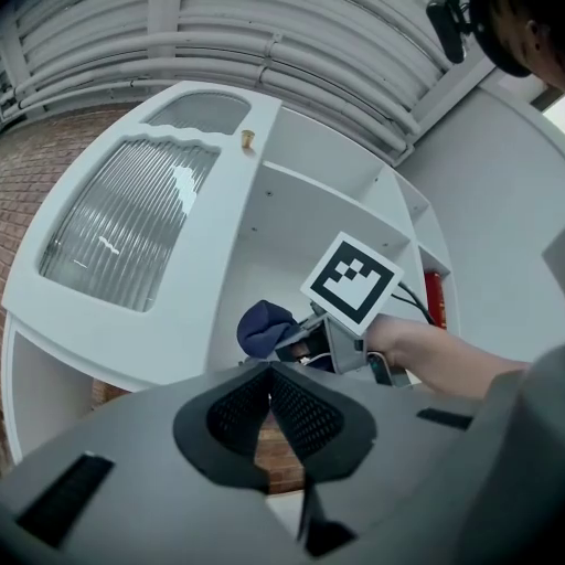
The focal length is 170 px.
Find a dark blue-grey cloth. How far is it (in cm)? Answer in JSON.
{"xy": [266, 324], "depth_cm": 18.0}
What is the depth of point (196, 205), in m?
0.17
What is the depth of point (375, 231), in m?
0.34
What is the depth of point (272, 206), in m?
0.33
